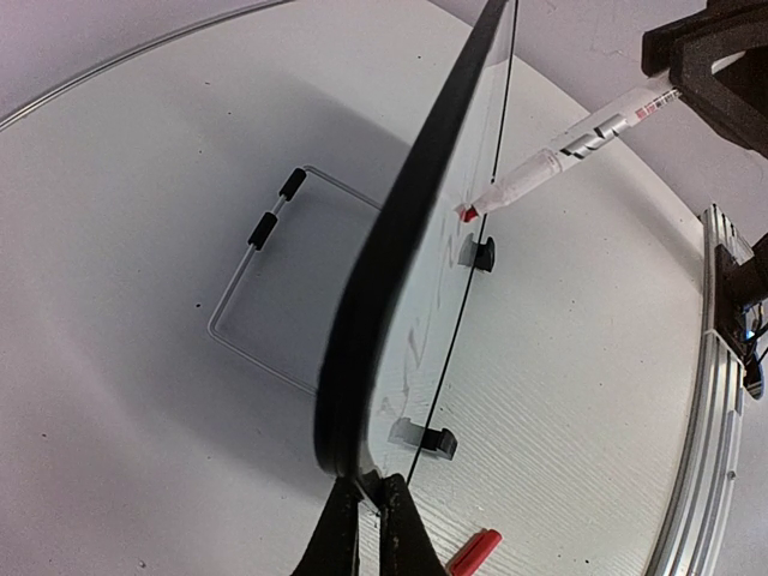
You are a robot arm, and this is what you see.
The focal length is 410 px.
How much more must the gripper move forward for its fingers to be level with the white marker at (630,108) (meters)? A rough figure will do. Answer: 0.05 metres.
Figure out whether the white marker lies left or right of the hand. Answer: Right!
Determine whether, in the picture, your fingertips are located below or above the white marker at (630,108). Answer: The fingertips appear below the white marker at (630,108) in the picture.
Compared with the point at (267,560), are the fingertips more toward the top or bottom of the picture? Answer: The fingertips are closer to the top edge than the point at (267,560).
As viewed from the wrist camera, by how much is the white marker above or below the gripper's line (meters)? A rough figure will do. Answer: That's 0.09 metres up, gripper frame.
